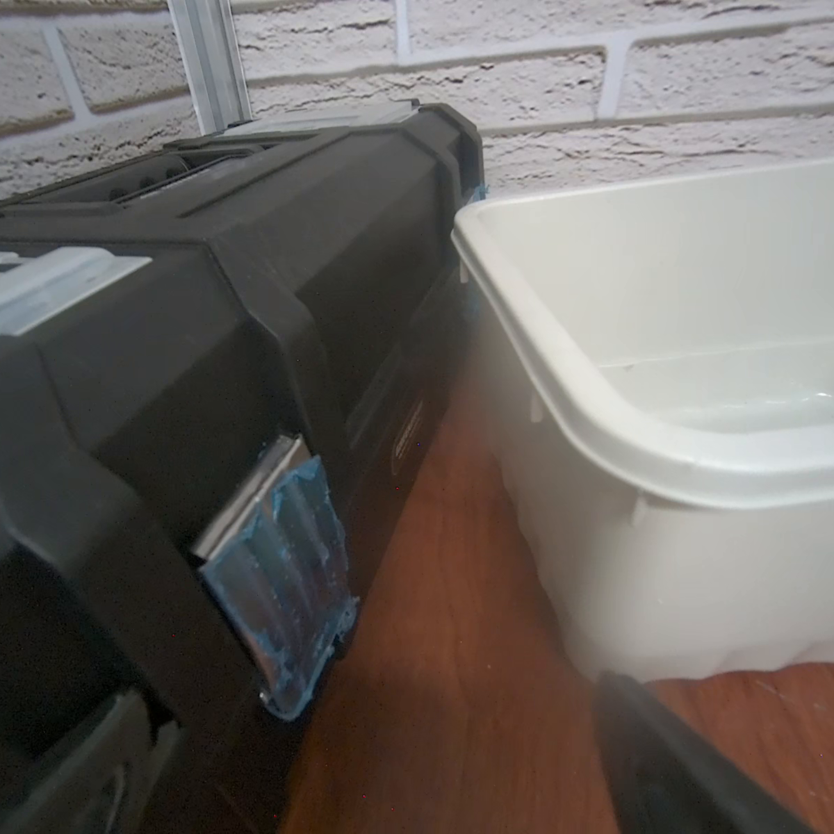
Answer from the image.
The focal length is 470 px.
* **lens-to-storage box at 773,345 distance:** 32.0 cm
* **side offset from the fingertips to the storage box at 773,345:** right by 27.0 cm
